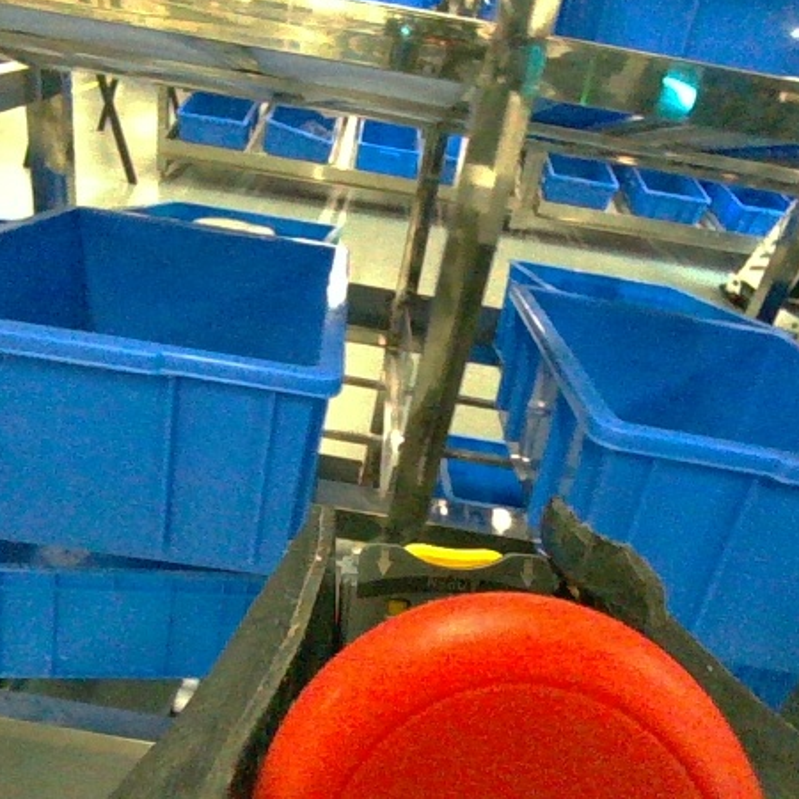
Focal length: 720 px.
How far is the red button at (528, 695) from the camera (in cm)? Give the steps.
Real span ≈ 3.6 cm
Opposite edges: (299, 695), (707, 695)
Span in the image = 707 - 299 = 408 px
Distance from the camera = focal length × real span / span in the image = 720 × 3.6 / 408 = 6.4 cm
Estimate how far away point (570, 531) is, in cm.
8.3
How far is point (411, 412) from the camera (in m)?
0.618
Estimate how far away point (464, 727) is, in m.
0.060
